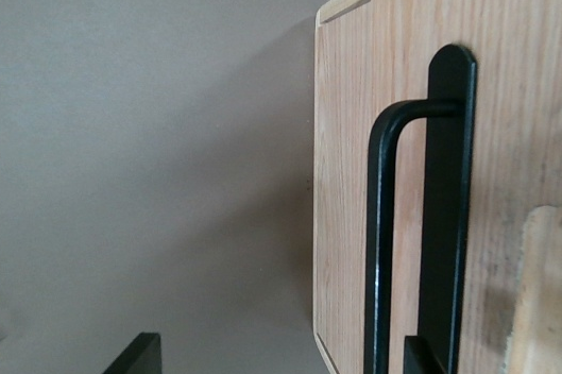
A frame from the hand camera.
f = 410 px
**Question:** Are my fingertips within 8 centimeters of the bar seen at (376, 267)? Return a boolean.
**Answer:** true

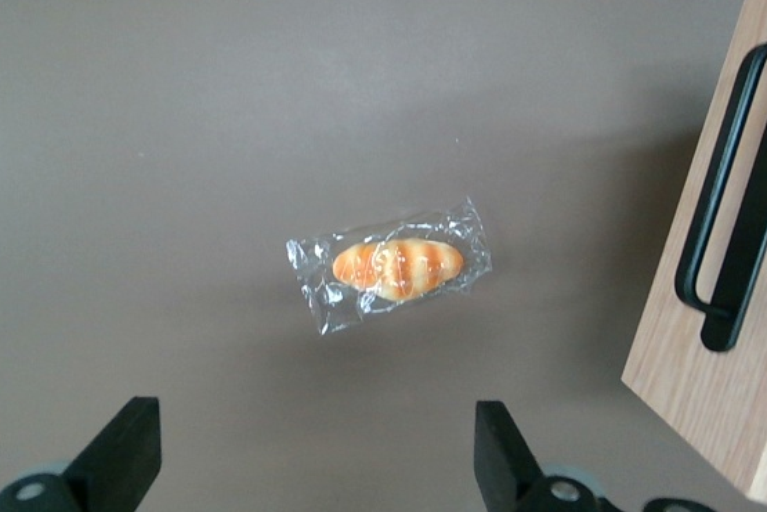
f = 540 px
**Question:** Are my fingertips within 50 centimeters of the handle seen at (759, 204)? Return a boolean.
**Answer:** true

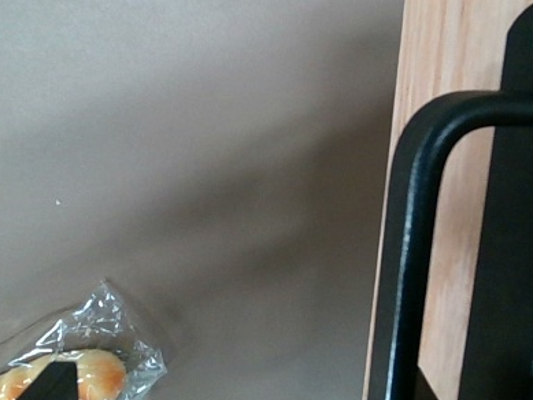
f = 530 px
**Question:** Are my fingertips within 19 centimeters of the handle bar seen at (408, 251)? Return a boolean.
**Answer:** true

